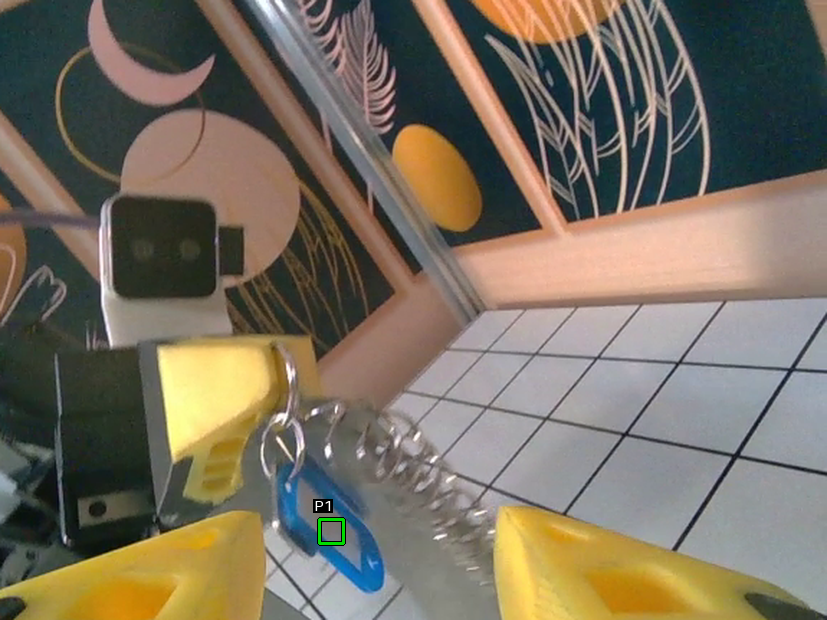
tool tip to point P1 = 5.5 cm
